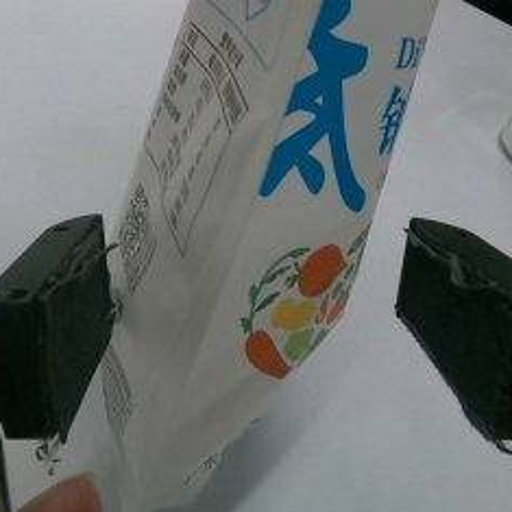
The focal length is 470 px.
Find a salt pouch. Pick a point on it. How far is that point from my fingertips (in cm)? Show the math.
Where the fingertips would meet: pixel (266, 270), depth ≈ 11.2 cm
Salt pouch: pixel (242, 234), depth ≈ 8.6 cm
Forward = object depth - fingertip depth = 8.6 - 11.2 = -2.6 cm
Right of the fingertips ≈ -0.6 cm
Down from the fingertips ≈ -0.7 cm
Total distance = √(forward² + right² + down²) = √((-2.6)² + (-0.6)² + (-0.7)²) = 2.8 cm
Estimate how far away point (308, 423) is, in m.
0.161
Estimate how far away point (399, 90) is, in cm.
8.3
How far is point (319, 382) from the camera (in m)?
0.172
